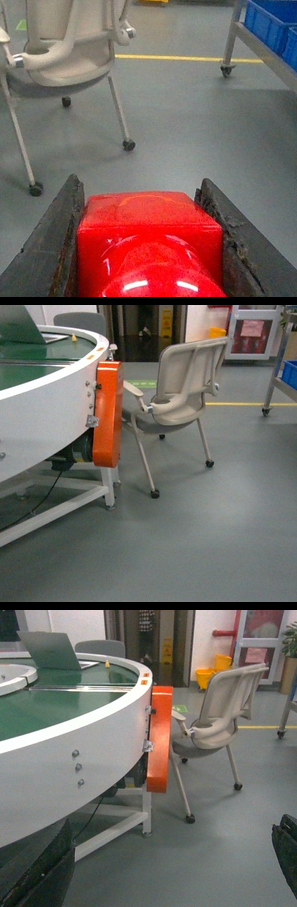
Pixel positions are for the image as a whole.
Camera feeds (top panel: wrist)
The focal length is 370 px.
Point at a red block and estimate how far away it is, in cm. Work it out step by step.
Position in the image: (148, 246)
Endpoints: (78, 254), (222, 254)
Size in pixels = 222 - 78 = 144 px
True size: about 2.9 cm
Distance = focal length * true size / size in pixels = 370 * 2.9 / 144 = 7.5 cm
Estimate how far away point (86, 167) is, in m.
1.637
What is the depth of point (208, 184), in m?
0.097
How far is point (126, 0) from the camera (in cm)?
134.4
